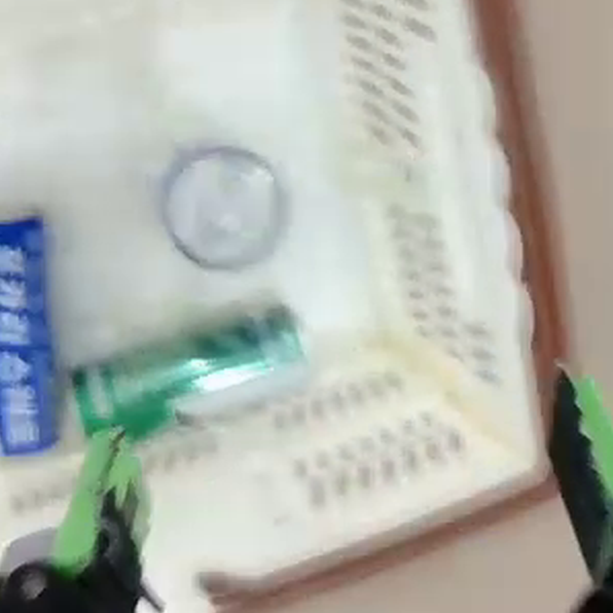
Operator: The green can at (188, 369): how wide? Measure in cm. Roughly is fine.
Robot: 5
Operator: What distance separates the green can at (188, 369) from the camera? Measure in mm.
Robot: 395
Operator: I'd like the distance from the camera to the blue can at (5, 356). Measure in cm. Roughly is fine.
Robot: 37
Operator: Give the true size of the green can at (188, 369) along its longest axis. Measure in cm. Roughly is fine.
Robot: 13
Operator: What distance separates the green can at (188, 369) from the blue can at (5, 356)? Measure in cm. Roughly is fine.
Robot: 10
